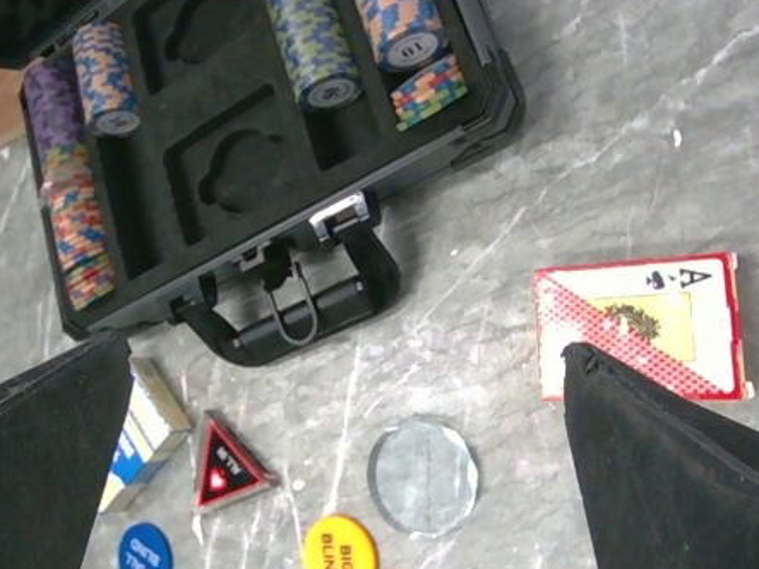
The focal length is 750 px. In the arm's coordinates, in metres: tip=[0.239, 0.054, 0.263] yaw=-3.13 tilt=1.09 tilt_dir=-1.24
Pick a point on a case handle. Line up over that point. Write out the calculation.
Case handle: at (362, 297)
Where the gripper would land: (625, 357)
Gap right in the image ≈ -0.137 m
Gap up in the image ≈ 0.035 m
Image right, in the arm's axes = (cos(yaw), sin(yaw)) = (cos(-3.13), sin(-3.13)) = (-1.000, -0.012)
Image up, in the arm's axes = (-sin(yaw), cos(yaw)) = (0.012, -1.000)
Move = gap right × image right + gap up × image up = -0.137 × (-1.000, -0.012) + 0.035 × (0.012, -1.000) = (0.137, -0.033) m
Goal = tip + move = (0.239, 0.054) + (0.137, -0.033) = (0.376, 0.021) m
Length of the move = √(0.137² + (-0.033)²) = 0.141 m
Lined up to begin with (within 0.02 m)? 0.141 ≥ 0.02, so no
